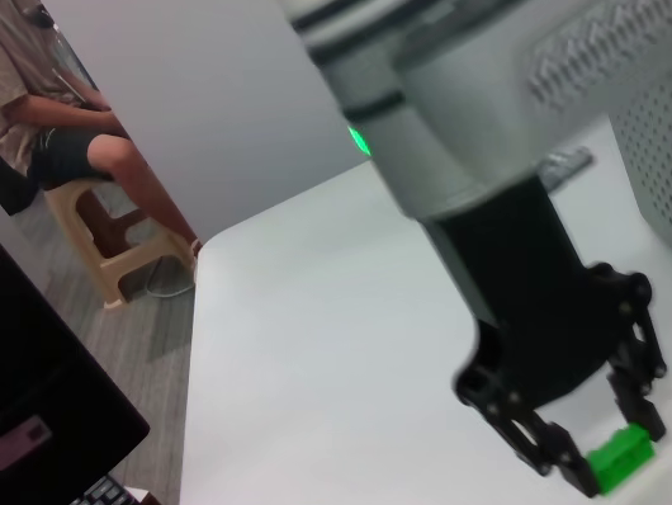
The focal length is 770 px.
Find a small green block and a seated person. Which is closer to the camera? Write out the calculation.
Small green block: at (624, 457), depth ≈ 32.1 cm
Seated person: at (51, 89), depth ≈ 219.3 cm
Comparison: 32.1 < 219.3
Answer: small green block
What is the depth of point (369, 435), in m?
0.439
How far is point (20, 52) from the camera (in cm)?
210.7
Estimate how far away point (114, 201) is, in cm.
282.5
